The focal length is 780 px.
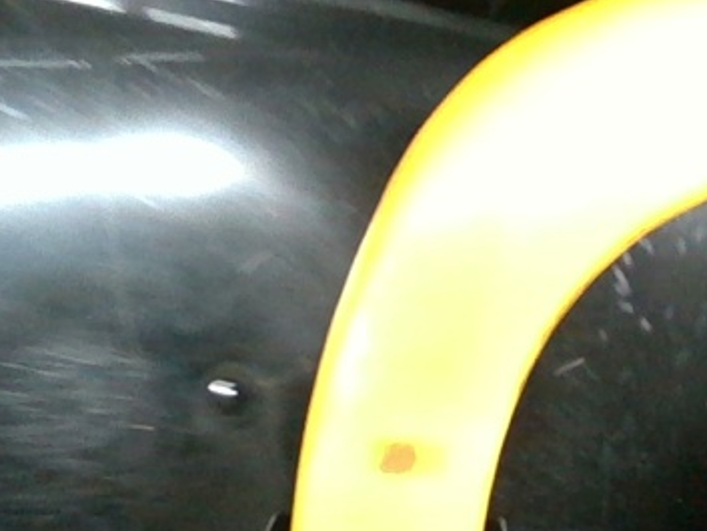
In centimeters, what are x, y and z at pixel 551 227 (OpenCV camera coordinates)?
(2.8, -0.5, 10.8)

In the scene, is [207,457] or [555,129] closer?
[555,129]

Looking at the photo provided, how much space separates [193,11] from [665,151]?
0.13 metres

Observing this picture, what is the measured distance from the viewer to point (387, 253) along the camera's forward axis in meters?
0.11

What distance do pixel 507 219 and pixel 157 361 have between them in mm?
127

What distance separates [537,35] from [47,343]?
0.512 feet

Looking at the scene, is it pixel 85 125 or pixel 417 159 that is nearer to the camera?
pixel 417 159

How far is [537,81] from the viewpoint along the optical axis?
0.350 ft

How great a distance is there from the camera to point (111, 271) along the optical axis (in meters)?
0.21

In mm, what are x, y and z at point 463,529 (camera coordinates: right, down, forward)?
(17, 41, 116)

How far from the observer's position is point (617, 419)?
187 millimetres

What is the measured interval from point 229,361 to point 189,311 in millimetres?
16

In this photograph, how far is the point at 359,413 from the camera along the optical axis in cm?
11.4

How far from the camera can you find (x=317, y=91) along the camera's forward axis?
196 mm

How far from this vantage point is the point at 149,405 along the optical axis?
209mm

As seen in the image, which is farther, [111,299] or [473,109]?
[111,299]

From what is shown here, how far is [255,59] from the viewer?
0.652ft

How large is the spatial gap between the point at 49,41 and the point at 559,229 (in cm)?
15.4

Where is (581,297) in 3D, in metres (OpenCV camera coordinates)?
(0.056, 0.008, 0.187)

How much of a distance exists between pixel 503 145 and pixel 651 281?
0.10m

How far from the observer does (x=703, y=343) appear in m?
0.18
